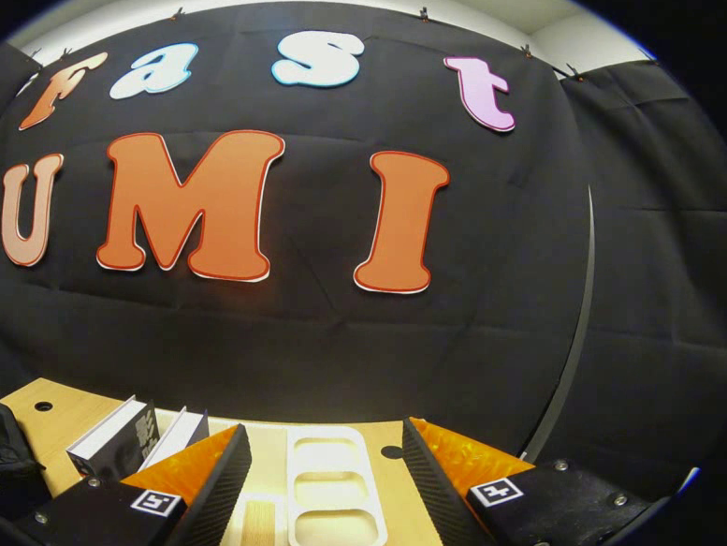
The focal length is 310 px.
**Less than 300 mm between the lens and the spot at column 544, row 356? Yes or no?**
No

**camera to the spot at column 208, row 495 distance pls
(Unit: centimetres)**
6.3 cm

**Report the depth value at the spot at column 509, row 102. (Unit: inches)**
23.5 in

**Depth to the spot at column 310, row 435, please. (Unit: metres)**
0.343 m

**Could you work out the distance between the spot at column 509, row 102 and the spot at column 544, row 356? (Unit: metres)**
0.760 m

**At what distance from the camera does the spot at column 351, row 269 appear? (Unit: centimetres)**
56.2 cm

